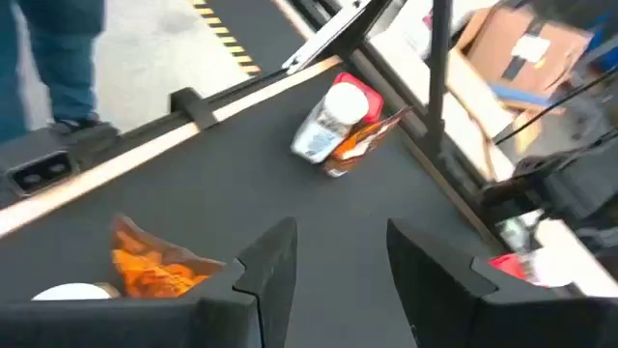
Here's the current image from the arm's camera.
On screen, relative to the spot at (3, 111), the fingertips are lower.
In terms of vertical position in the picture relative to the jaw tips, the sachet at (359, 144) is further up.
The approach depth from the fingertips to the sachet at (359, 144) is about 0.258 meters.
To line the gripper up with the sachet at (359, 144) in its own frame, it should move 0.047 meters right and 0.039 meters down.
